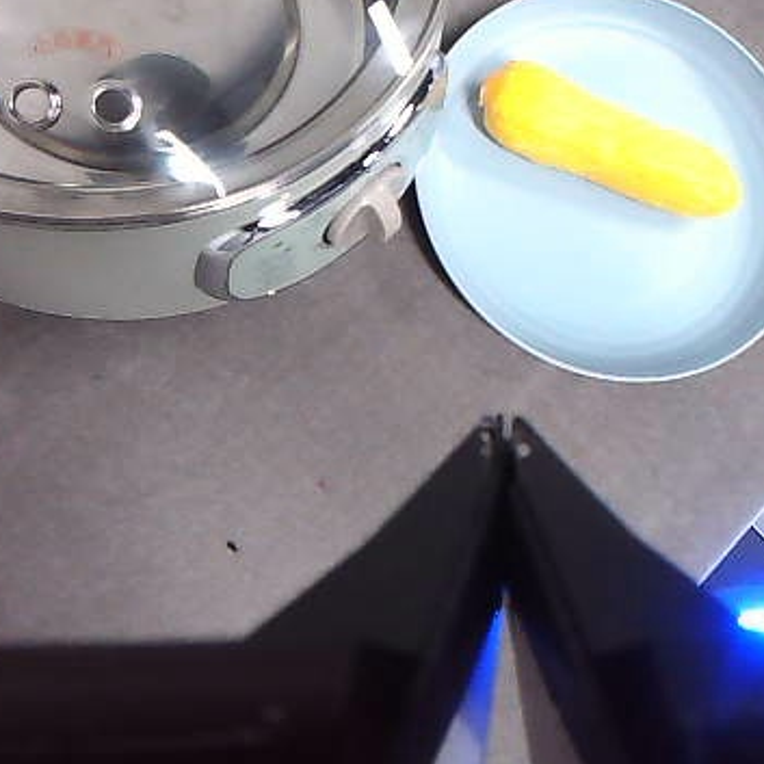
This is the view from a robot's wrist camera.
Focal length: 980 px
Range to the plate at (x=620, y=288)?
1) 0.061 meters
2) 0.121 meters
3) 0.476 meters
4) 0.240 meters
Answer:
3
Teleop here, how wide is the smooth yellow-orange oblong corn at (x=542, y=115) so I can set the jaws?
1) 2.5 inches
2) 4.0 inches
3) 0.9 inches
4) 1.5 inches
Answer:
4
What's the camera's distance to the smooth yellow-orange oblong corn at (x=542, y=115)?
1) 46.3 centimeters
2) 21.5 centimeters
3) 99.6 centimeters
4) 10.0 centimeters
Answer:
1
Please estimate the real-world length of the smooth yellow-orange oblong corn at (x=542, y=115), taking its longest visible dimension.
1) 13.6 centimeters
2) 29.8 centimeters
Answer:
1
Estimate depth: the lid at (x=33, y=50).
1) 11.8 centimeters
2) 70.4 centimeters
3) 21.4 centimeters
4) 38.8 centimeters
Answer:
4
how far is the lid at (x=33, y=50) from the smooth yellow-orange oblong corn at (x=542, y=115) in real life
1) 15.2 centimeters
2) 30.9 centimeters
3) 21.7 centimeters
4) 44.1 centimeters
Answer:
3
